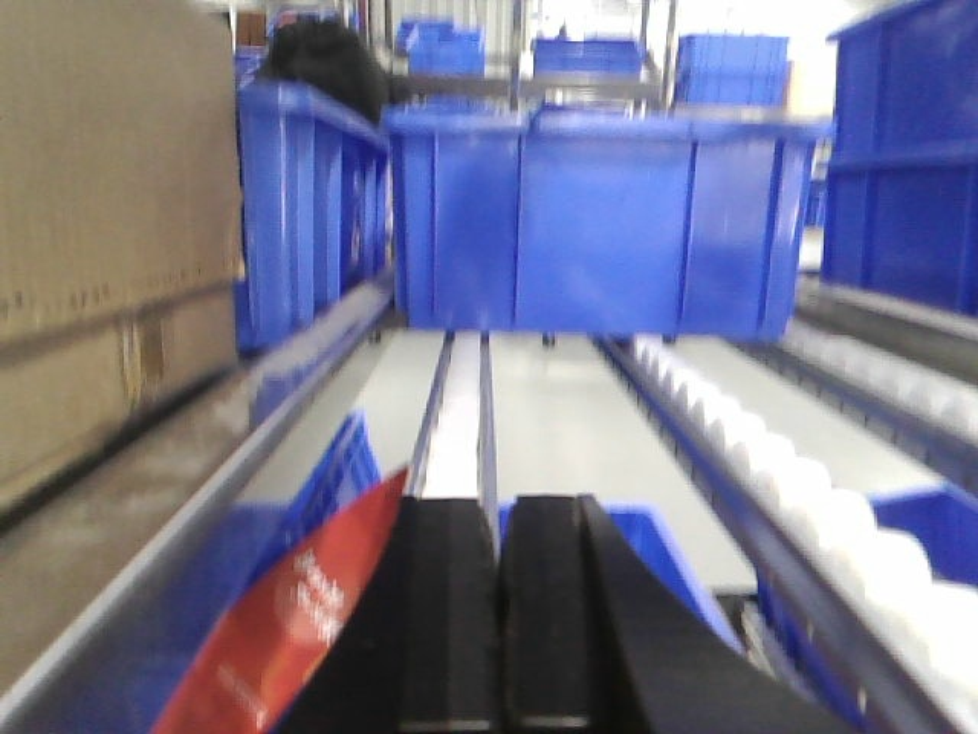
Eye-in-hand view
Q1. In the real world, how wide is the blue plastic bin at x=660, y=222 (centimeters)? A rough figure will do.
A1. Around 22cm

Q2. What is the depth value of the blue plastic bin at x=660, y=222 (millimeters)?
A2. Around 604mm

